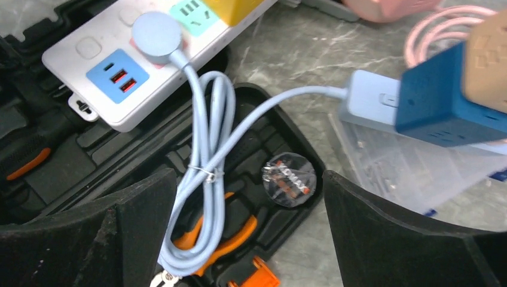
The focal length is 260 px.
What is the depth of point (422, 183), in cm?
26.6
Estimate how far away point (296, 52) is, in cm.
30.4
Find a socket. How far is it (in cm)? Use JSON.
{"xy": [118, 76], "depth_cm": 20.0}
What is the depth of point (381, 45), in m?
0.323
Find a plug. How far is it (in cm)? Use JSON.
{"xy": [485, 71], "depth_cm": 16.1}
